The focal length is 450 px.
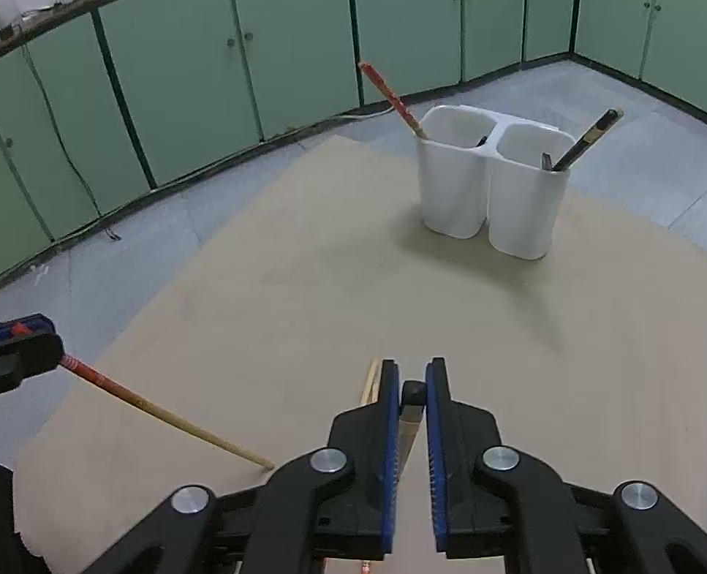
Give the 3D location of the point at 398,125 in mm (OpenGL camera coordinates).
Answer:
(172, 645, -1712)

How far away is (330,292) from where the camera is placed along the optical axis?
449mm

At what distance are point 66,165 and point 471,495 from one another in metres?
1.62

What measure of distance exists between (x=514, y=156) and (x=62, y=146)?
56.55 inches

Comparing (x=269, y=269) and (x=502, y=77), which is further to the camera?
(x=502, y=77)

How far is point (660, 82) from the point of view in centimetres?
170.7

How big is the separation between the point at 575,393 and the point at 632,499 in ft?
1.01

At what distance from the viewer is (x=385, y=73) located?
167.6 cm

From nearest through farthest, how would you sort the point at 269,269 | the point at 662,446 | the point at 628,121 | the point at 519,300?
1. the point at 662,446
2. the point at 519,300
3. the point at 269,269
4. the point at 628,121

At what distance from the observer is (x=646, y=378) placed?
32.9 centimetres

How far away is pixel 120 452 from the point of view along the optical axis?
34.9cm

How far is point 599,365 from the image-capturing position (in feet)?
1.14

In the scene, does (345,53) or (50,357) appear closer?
(50,357)

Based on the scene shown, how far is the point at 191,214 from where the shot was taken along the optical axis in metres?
1.47

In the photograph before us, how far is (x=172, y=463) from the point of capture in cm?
34.0

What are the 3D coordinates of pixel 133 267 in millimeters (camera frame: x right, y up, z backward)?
(-715, 53, -1332)

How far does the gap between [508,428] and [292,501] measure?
29.6 cm

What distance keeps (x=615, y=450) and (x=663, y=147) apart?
5.641 feet

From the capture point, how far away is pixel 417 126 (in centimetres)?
38.9

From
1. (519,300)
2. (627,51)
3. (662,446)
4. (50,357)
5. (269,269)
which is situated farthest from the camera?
(627,51)

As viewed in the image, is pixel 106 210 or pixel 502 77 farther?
pixel 502 77

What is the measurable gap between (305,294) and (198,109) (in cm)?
124.7

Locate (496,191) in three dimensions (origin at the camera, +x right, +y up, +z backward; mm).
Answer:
(133, 89, -399)
